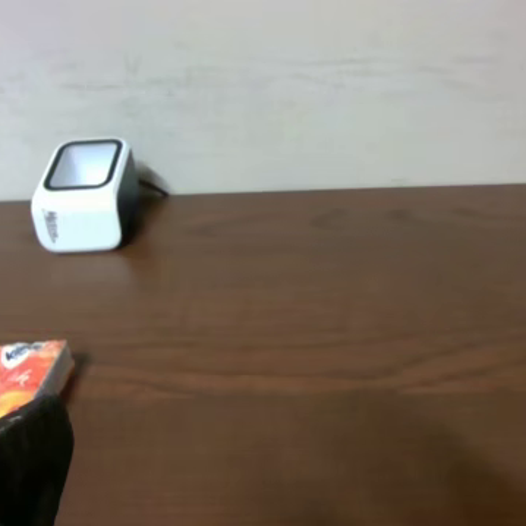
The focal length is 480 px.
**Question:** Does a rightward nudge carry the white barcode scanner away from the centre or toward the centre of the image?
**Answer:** Toward the centre.

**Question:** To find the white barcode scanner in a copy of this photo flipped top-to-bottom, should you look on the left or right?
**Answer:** Left.

